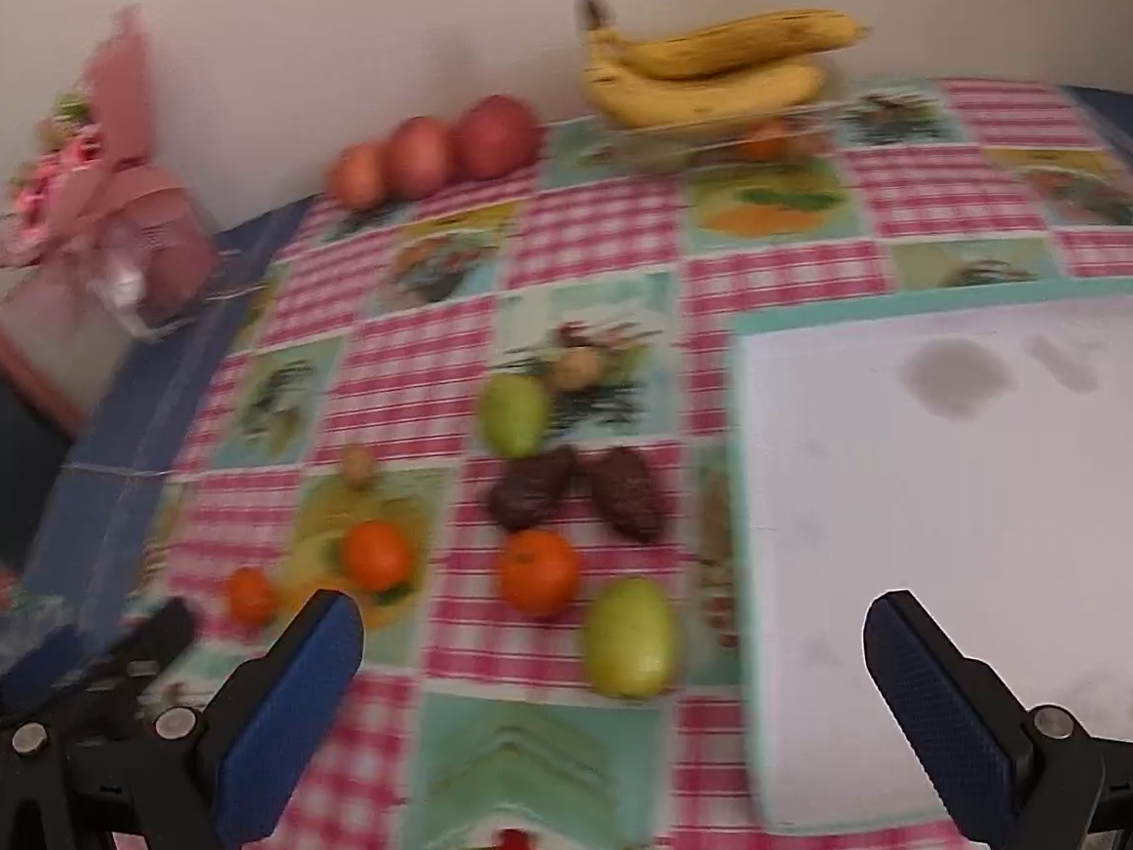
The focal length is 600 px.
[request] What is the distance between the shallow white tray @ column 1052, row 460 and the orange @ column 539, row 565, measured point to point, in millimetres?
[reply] 242 mm.
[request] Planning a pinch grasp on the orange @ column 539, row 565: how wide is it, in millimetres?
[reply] 35 mm.
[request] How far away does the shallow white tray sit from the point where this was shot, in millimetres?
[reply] 226 mm.
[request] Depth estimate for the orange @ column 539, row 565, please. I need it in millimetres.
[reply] 243 mm.
